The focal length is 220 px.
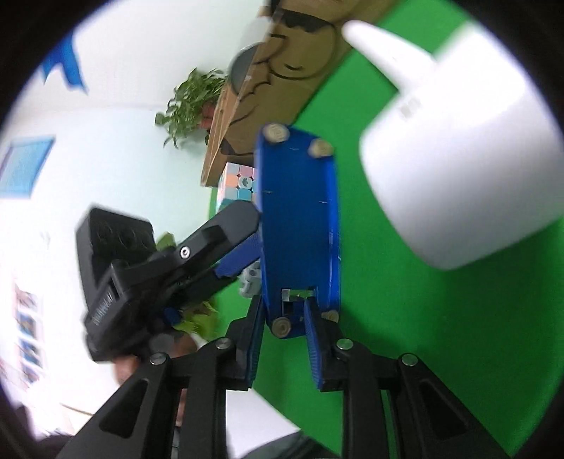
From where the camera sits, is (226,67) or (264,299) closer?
(264,299)

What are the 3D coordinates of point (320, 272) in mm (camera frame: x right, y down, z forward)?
(23, 19, 131)

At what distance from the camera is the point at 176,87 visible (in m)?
0.826

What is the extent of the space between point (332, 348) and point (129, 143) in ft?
4.081

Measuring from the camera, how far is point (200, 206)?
94.5cm

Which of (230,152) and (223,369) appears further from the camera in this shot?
(230,152)

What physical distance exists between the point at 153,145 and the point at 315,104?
107.8 cm

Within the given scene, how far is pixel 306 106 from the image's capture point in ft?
0.579

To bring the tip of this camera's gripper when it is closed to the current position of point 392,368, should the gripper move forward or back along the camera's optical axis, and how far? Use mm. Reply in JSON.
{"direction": "back", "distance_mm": 67}

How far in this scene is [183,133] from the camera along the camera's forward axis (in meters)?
0.903

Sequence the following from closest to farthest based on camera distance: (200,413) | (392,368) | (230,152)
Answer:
(200,413)
(392,368)
(230,152)

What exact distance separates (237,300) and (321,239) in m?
0.242

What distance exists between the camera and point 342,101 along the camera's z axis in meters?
0.128

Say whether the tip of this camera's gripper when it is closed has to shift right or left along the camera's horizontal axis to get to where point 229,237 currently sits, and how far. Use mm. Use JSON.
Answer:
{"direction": "left", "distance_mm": 28}

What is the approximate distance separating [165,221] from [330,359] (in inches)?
38.07

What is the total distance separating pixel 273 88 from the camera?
0.512 ft

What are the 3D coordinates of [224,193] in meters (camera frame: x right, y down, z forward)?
(-0.075, -0.061, 0.260)

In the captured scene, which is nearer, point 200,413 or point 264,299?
point 200,413

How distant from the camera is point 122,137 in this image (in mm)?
806

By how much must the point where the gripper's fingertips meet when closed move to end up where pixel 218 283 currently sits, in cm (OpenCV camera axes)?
(-4.4, -0.9, 0.7)

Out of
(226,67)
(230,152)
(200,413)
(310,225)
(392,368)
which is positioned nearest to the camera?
(200,413)

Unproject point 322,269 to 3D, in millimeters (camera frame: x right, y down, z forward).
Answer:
(24, 17, 132)

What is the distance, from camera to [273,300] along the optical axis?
0.118 meters

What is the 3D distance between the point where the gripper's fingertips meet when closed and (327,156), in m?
0.098

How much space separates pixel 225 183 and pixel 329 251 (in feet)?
0.605

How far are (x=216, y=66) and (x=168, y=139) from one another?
450 mm

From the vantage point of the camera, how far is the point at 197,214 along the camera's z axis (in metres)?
0.932
